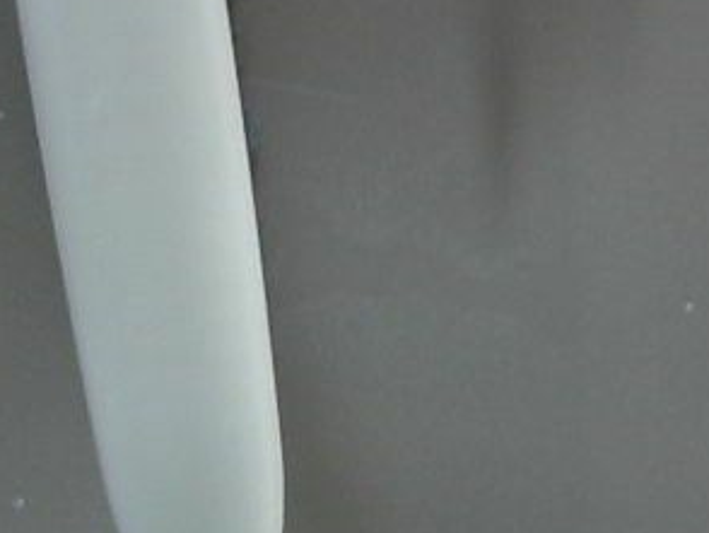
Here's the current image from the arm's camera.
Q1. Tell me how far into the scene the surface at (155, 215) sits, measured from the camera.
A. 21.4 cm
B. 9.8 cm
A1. A. 21.4 cm

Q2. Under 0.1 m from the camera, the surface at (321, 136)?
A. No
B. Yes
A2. A. No

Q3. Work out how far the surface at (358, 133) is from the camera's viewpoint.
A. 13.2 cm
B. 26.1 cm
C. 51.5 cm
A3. B. 26.1 cm

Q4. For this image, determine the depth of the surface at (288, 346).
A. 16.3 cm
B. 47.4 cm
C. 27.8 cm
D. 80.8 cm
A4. C. 27.8 cm

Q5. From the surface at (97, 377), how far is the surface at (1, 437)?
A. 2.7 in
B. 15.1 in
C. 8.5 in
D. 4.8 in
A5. A. 2.7 in

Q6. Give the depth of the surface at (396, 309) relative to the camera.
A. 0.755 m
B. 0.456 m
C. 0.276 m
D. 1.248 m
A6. C. 0.276 m

